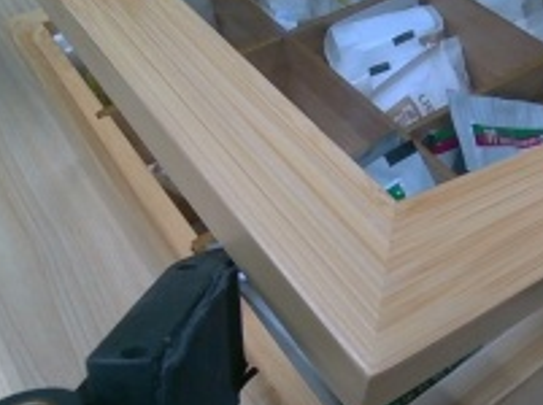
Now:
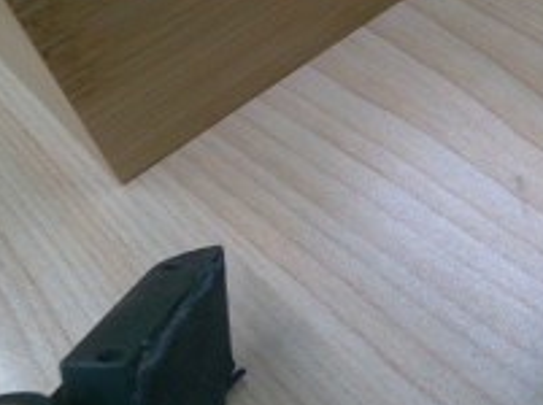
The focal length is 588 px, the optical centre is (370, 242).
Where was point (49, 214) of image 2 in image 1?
out of view
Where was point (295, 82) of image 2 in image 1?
out of view
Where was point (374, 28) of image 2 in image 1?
out of view
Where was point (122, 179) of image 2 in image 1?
out of view
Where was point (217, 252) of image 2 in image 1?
on the gripper
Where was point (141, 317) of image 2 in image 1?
on the gripper
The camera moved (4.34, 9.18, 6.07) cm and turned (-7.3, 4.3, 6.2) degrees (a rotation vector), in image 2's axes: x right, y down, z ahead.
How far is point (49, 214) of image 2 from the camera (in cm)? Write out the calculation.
Same point in image 1: out of view, so can't triangulate
Depth ≈ 12.0 cm
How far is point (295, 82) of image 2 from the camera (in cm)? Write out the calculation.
Same point in image 1: out of view, so can't triangulate
Depth ≈ 13.8 cm
